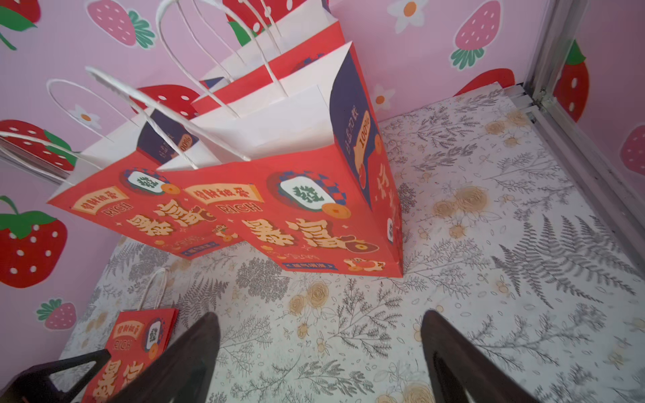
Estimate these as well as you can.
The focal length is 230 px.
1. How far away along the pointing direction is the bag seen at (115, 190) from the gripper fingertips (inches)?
9.9in in the pointing direction.
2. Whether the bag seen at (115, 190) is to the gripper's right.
no
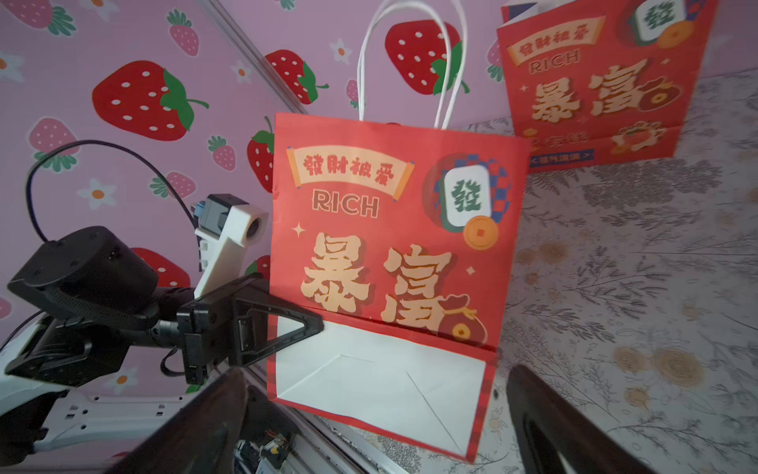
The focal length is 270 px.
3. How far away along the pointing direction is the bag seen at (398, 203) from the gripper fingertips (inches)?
5.5in in the pointing direction.
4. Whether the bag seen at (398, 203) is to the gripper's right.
yes
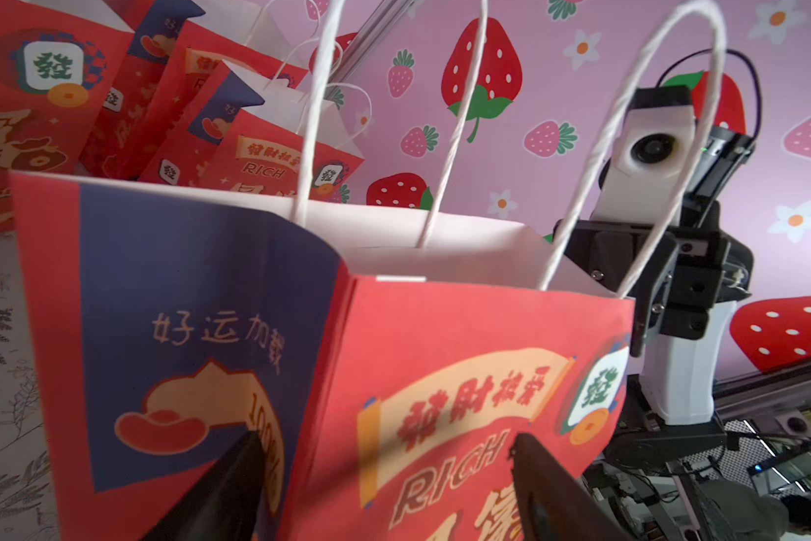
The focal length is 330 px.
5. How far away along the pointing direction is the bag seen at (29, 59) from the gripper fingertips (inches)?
8.2in in the pointing direction.
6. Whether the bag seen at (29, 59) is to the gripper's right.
no
